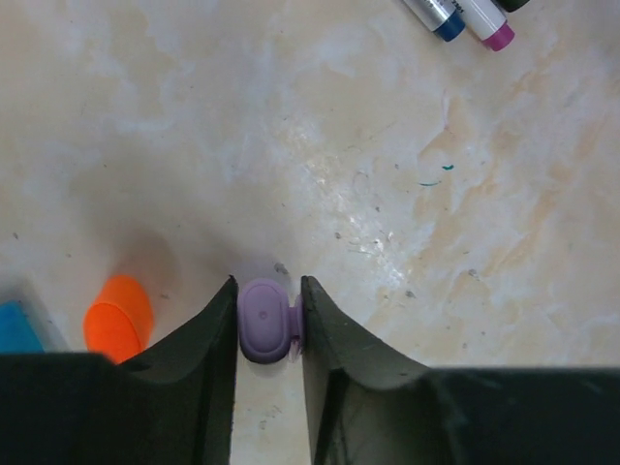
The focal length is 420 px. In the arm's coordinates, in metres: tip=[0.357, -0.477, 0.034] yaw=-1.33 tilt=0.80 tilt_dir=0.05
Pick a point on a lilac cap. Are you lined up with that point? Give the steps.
Lilac cap: at (266, 327)
Going straight down, the gripper lands at: (272, 286)
Gap right in the image ≈ -0.008 m
Gap up in the image ≈ -0.003 m
Image right, in the arm's axes = (cos(yaw), sin(yaw)) = (cos(-1.33), sin(-1.33)) = (0.238, -0.971)
Image up, in the arm's axes = (-sin(yaw), cos(yaw)) = (0.971, 0.238)
Move = gap right × image right + gap up × image up = -0.008 × (0.238, -0.971) + (-0.003) × (0.971, 0.238) = (-0.005, 0.007) m
New position = tip + move = (0.357, -0.477) + (-0.005, 0.007) = (0.352, -0.470) m
Length of the move = √((-0.005)² + 0.007²) = 0.009 m
Lined up (within 0.02 m)? 0.009 < 0.02, so yes
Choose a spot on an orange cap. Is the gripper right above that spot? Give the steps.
Orange cap: at (118, 319)
Going straight down, the gripper lands at: (272, 286)
Gap right in the image ≈ -0.049 m
Gap up in the image ≈ -0.004 m
Image right, in the arm's axes = (cos(yaw), sin(yaw)) = (cos(-1.33), sin(-1.33)) = (0.238, -0.971)
Image up, in the arm's axes = (-sin(yaw), cos(yaw)) = (0.971, 0.238)
Move = gap right × image right + gap up × image up = -0.049 × (0.238, -0.971) + (-0.004) × (0.971, 0.238) = (-0.016, 0.047) m
New position = tip + move = (0.357, -0.477) + (-0.016, 0.047) = (0.341, -0.430) m
Length of the move = √((-0.016)² + 0.047²) = 0.050 m
Lined up (within 0.02 m)? 0.050 ≥ 0.02, so no
